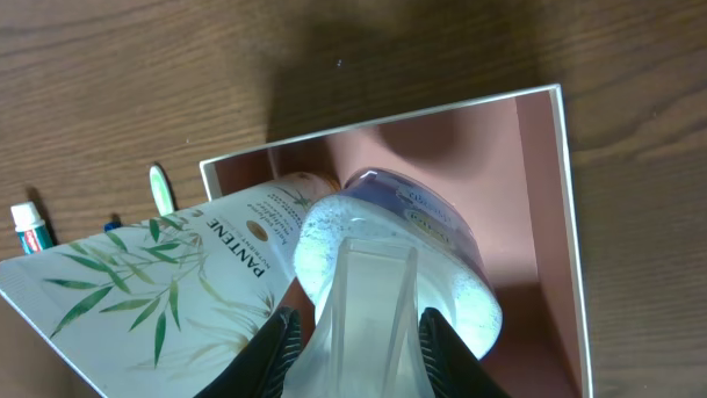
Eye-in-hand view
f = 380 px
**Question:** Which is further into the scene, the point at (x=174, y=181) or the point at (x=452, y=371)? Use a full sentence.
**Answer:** Comparing the point at (x=174, y=181) with the point at (x=452, y=371), the object at greater depth is the point at (x=174, y=181).

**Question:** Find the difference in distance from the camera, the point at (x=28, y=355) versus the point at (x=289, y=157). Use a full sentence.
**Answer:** In this image, the point at (x=28, y=355) is behind the point at (x=289, y=157) by roughly 112 mm.

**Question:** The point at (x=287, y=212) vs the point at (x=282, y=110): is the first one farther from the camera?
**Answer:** No.

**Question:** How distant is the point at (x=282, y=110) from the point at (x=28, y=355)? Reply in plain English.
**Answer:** Straight-line distance, the point at (x=28, y=355) to the point at (x=282, y=110): 403 mm.

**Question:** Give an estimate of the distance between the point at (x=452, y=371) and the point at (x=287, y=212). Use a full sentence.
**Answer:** The estimated distance from the point at (x=287, y=212) to the point at (x=452, y=371) is 148 mm.

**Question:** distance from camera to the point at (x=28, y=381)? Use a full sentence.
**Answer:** In this image, the depth of the point at (x=28, y=381) is roughly 420 mm.

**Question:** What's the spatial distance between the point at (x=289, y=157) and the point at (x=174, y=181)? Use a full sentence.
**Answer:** In the real scene, the point at (x=289, y=157) and the point at (x=174, y=181) are separated by 108 mm, point to point.

